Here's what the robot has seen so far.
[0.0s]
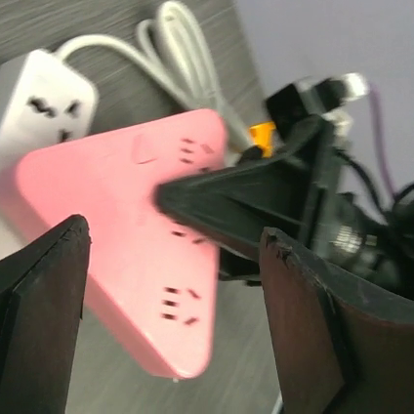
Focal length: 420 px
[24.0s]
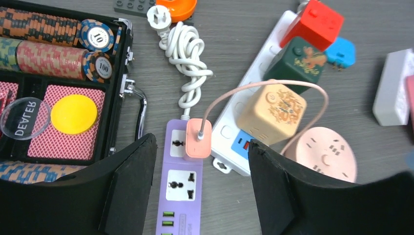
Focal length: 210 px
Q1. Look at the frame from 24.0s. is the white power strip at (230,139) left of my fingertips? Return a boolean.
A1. False

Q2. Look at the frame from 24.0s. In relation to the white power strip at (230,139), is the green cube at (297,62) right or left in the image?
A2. Right.

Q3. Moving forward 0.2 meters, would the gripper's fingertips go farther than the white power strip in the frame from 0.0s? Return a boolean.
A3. True

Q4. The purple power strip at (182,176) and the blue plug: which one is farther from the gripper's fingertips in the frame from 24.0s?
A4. The blue plug.

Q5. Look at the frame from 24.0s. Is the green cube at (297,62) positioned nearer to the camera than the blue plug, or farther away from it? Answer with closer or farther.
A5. Closer.

